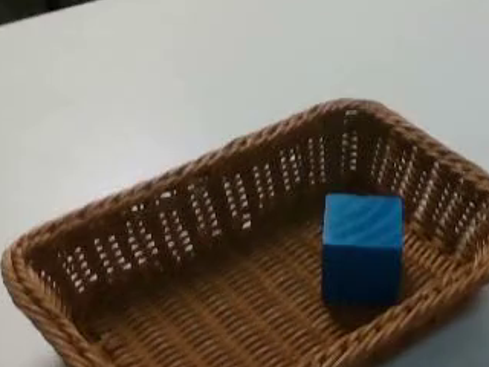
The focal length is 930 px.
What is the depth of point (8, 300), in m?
0.616
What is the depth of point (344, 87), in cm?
82.7
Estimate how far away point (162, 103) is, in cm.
79.8
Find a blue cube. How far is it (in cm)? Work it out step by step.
Position in the image: (362, 248)
Endpoints: (362, 194), (362, 306)
Size in the image = 306 - 194 = 112 px
True size: about 7.3 cm
Distance = focal length * true size / size in the image = 930 * 7.3 / 112 = 60.6 cm
